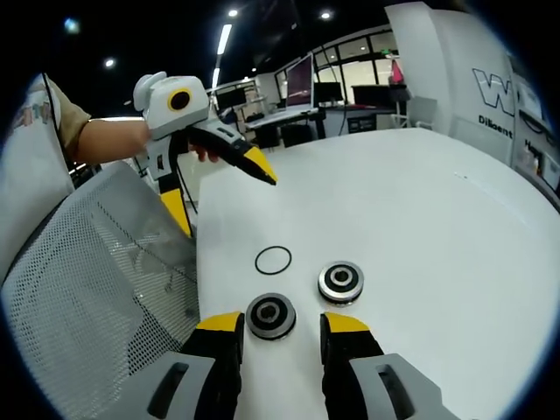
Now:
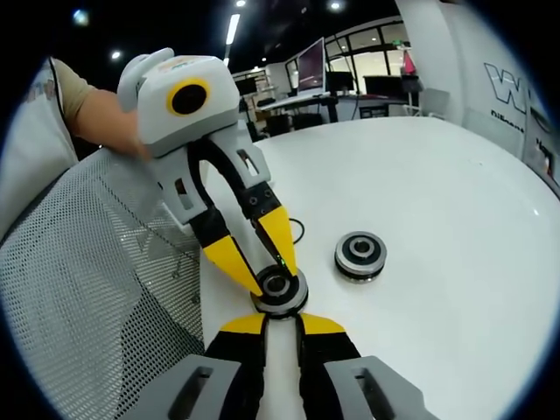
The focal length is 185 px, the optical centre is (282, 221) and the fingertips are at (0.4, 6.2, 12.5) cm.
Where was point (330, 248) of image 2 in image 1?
[314, 274]
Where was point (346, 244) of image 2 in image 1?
[327, 274]
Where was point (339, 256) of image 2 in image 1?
[321, 285]
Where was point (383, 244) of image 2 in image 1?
[361, 272]
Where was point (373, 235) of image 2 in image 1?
[352, 264]
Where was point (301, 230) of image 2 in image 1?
[288, 257]
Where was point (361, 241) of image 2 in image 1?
[341, 270]
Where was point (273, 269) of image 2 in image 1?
[265, 297]
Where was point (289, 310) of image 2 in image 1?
[280, 334]
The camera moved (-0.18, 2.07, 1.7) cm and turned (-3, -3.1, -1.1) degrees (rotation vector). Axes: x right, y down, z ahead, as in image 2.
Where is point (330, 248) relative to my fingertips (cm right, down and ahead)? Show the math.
Match in image 1: (314, 274)
Lens distortion: too large to triangulate
Estimated depth ≈ 16.7 cm
Right of the camera ≈ 4.5 cm
Down from the camera ≈ 2.4 cm
From the fingertips = (right, down, depth) - fingertips = (4.5, 2.4, 16.7) - (0.4, 6.2, 12.5) = (4.1, -3.8, 4.2) cm
Would the fingertips close on that exact spot? no
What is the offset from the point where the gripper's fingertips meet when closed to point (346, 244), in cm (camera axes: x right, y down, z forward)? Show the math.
Match in image 1: (327, 274)
Lens distortion: too large to triangulate
Estimated depth ≈ 14.3 cm
Right of the camera ≈ 5.2 cm
Down from the camera ≈ 1.8 cm
From the fingertips = (right, down, depth) - fingertips = (5.2, 1.8, 14.3) - (0.4, 6.2, 12.5) = (4.8, -4.4, 1.8) cm
Would the fingertips close on that exact spot? no
